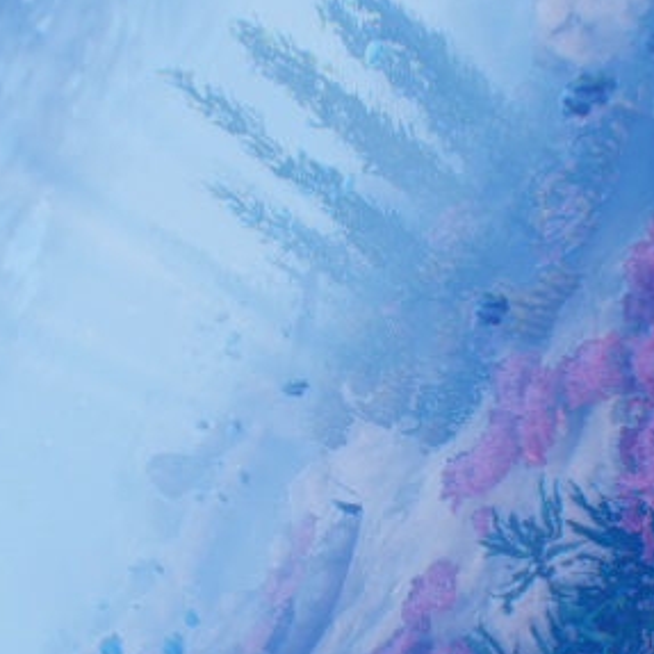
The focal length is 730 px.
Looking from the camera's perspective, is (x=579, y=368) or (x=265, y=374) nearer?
(x=579, y=368)

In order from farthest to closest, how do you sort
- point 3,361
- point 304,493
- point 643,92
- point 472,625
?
point 3,361
point 304,493
point 643,92
point 472,625

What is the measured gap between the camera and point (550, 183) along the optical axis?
1482 cm

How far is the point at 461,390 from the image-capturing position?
15.5 metres

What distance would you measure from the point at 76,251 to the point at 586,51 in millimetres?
40599

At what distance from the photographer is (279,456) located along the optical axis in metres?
29.2

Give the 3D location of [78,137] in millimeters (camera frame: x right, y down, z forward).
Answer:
(-10460, -7530, 34129)

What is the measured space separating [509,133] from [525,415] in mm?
8936

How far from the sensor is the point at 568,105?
10222mm

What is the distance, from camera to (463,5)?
113 ft

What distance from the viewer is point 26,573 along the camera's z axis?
5009 cm

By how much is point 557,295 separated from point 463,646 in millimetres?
6593

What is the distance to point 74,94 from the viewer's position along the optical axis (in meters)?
29.8

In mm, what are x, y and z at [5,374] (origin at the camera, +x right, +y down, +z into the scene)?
(-21586, 3718, 50861)

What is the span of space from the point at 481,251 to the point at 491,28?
1672 centimetres

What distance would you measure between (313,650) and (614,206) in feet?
33.2

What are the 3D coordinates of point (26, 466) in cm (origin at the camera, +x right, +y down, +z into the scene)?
(-2846, 1367, 6953)

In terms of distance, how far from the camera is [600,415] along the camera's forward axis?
10175 mm

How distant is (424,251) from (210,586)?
53.9 feet

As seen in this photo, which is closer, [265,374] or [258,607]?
[258,607]

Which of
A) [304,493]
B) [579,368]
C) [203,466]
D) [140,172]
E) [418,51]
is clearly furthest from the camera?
[140,172]

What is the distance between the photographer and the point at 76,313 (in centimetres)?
7041
